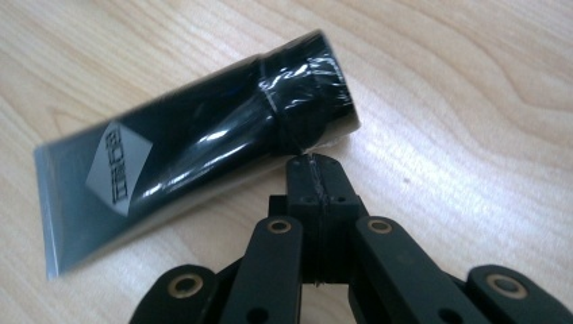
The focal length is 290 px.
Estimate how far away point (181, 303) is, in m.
0.051
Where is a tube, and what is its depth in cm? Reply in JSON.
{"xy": [126, 173], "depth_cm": 11.0}
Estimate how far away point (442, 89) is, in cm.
12.2
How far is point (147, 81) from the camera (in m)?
0.140
